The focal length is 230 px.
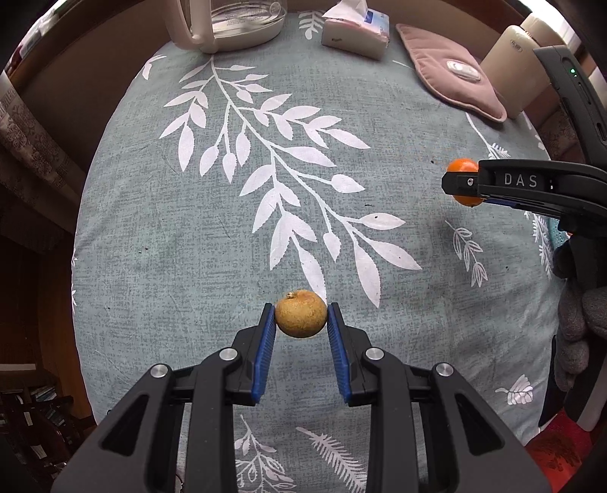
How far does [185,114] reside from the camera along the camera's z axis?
19.3 cm

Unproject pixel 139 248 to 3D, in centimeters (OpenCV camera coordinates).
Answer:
(-13.9, -0.2, 16.5)

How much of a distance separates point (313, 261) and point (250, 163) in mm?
101

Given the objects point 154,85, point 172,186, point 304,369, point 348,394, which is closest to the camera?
point 348,394

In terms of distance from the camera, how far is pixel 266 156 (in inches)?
7.49

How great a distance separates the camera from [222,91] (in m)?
0.204

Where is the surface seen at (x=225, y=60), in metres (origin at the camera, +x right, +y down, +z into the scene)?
(-0.101, -0.256, 0.222)

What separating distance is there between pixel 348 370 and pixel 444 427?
0.037m

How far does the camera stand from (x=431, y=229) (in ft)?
0.620

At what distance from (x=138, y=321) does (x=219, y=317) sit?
7.4 centimetres

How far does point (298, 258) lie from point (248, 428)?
0.147 meters

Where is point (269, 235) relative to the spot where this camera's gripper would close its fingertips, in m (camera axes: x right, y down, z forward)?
(-0.023, -0.047, 0.046)

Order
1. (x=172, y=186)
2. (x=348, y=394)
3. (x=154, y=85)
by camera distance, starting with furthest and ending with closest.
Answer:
1. (x=154, y=85)
2. (x=172, y=186)
3. (x=348, y=394)

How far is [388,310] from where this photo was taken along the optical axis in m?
0.173

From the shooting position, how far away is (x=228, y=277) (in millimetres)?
169

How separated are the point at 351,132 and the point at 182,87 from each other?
207mm

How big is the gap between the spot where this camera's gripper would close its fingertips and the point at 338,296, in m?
0.050

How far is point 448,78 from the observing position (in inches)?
8.28

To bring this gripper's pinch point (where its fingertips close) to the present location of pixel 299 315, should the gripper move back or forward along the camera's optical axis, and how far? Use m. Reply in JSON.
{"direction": "back", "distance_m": 0.022}

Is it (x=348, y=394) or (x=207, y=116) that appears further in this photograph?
(x=207, y=116)

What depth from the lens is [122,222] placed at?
16.8 centimetres

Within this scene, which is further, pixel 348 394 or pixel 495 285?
pixel 495 285

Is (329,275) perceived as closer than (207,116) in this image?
Yes

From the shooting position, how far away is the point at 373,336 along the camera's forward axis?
0.164 metres

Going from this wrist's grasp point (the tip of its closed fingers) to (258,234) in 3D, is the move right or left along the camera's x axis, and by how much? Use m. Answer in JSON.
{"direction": "left", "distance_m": 0.033}

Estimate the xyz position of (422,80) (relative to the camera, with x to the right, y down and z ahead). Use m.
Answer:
(0.165, -0.233, 0.222)

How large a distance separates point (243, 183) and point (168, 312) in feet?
0.403
